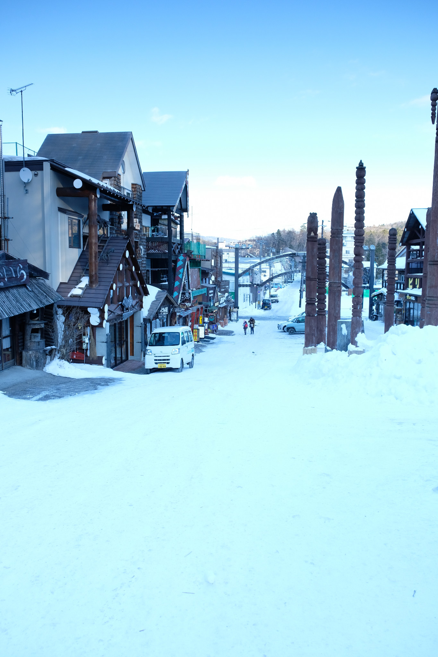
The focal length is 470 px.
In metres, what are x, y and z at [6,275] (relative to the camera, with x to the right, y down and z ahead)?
(-6.48, -1.61, 14.45)

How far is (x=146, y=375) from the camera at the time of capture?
62.4ft

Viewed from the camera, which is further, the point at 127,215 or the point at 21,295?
the point at 127,215

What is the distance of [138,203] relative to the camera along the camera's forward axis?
88.2 feet

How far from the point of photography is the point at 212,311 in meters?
46.3

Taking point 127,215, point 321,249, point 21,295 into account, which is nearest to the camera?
point 21,295

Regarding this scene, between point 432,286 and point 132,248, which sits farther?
point 132,248

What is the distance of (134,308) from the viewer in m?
24.9

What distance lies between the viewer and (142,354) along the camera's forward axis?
26.8m

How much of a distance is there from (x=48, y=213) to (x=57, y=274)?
7.87ft

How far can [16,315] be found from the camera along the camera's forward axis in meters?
15.8

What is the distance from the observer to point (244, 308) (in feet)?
245

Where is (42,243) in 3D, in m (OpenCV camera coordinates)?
(-6.84, -3.29, 18.39)

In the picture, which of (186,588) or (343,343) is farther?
(343,343)

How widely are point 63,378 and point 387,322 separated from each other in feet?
42.7

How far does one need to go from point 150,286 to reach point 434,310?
2086 cm

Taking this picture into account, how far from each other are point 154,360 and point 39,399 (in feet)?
25.4

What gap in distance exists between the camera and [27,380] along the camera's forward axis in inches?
575

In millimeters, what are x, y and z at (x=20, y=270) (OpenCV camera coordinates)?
(-6362, -1855, 15180)

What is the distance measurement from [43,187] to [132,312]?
25.4 feet

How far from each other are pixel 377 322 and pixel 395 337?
4118 cm

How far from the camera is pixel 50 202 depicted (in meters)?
18.2

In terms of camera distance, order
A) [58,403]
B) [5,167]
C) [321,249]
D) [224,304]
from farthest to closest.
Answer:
1. [224,304]
2. [321,249]
3. [5,167]
4. [58,403]
